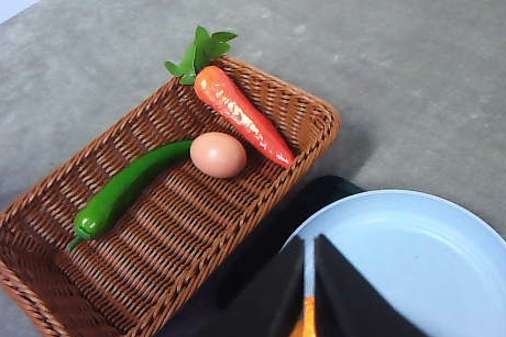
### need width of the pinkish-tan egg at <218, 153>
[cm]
5.3 centimeters

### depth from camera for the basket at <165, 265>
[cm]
44.0 centimeters

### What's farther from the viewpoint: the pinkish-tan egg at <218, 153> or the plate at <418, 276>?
the pinkish-tan egg

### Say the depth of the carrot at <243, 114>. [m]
0.496 meters

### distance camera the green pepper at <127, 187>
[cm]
47.0 centimeters

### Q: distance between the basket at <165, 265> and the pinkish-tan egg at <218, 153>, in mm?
110 millimeters

